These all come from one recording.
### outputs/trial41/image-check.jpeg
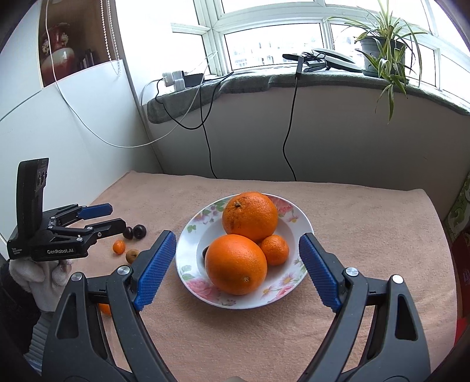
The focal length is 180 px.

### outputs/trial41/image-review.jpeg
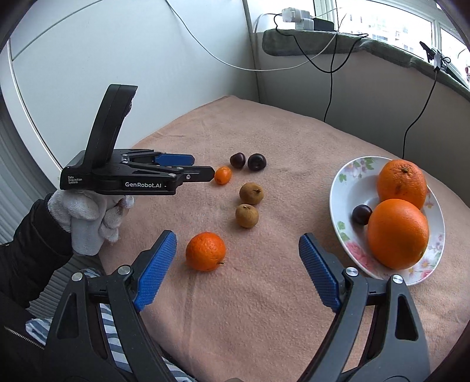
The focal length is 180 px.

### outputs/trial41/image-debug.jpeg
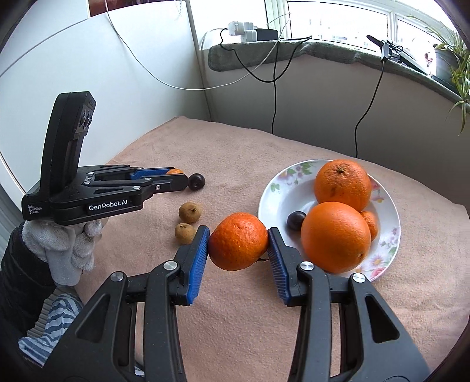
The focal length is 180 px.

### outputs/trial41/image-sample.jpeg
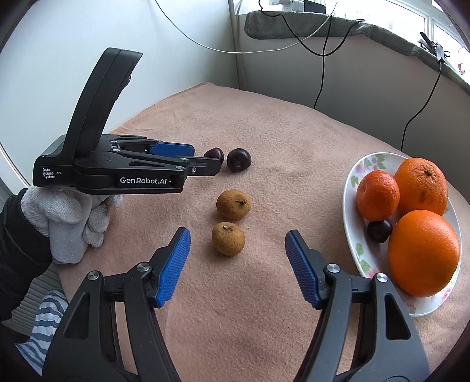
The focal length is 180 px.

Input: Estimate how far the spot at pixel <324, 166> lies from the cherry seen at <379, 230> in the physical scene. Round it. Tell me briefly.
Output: 4 inches or so.
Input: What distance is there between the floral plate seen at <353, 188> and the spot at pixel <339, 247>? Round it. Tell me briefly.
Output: roughly 2 inches
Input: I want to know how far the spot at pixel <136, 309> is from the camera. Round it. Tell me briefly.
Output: Somewhere near 2 inches.
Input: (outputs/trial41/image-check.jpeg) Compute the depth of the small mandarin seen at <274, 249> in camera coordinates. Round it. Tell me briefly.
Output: The camera is 8 inches from the small mandarin seen at <274, 249>.
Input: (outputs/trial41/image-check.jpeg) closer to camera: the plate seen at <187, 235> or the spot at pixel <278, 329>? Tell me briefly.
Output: The spot at pixel <278, 329> sits closer.
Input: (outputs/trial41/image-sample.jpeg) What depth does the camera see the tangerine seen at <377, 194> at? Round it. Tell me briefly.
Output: I'd say 4 inches.
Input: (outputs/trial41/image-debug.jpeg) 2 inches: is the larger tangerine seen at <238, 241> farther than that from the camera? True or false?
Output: true
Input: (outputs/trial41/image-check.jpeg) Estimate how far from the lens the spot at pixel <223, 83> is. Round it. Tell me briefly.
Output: Its depth is about 16 inches.
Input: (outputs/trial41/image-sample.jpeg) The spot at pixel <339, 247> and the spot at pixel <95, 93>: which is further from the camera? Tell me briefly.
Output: Farther: the spot at pixel <339, 247>
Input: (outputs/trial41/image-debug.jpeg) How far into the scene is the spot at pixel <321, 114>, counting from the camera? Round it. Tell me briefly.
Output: Looks like 15 inches.
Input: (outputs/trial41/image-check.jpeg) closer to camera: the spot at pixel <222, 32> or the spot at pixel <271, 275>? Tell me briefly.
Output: The spot at pixel <271, 275> is nearer.
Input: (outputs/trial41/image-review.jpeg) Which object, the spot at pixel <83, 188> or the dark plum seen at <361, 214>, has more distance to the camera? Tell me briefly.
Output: The dark plum seen at <361, 214> is the more distant one.
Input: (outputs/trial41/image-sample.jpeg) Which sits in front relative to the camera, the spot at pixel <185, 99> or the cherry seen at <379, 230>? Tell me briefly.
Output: That's the cherry seen at <379, 230>.
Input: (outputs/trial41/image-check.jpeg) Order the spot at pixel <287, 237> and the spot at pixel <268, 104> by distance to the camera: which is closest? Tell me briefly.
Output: That would be the spot at pixel <287, 237>.
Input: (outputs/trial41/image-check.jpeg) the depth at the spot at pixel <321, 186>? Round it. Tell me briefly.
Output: Roughly 12 inches from the viewpoint.
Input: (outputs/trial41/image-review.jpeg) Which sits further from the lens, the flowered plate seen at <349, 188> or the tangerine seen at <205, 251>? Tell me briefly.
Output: I think the flowered plate.
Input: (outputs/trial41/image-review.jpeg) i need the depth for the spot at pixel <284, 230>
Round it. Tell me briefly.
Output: Depth: 8 inches.
